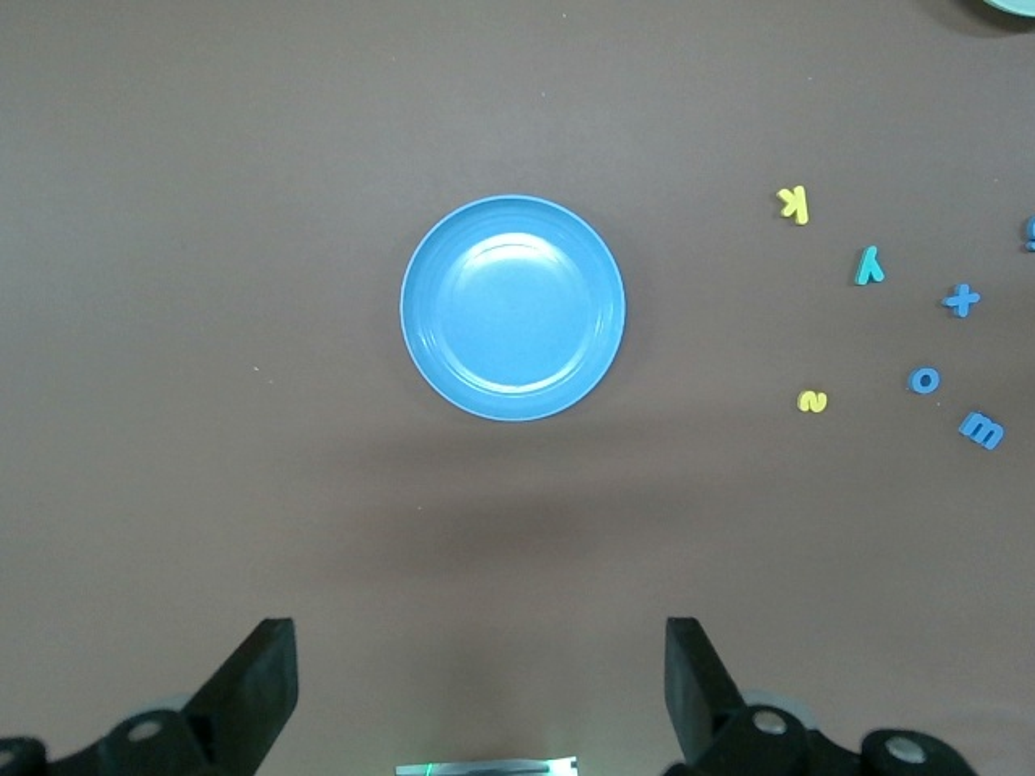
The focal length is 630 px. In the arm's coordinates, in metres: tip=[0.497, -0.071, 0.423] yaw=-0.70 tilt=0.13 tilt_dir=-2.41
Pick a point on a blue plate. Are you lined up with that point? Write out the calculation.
Blue plate: pixel (513, 309)
Spot straight below the gripper: (519, 363)
Gap right in the picture ≈ -0.004 m
Gap up in the picture ≈ 0.049 m
Picture right, in the arm's axes = (cos(yaw), sin(yaw)) = (cos(-0.70), sin(-0.70)) = (0.765, -0.644)
Picture up, in the arm's axes = (-sin(yaw), cos(yaw)) = (0.644, 0.765)
Move = gap right × picture right + gap up × picture up = -0.004 × (0.765, -0.644) + 0.049 × (0.644, 0.765) = (0.028, 0.040) m
Goal = tip + move = (0.497, -0.071) + (0.028, 0.040) = (0.525, -0.031) m
Length of the move = √(0.028² + 0.040²) = 0.049 m
Lined up (within 0.02 m)? 0.049 ≥ 0.02, so no
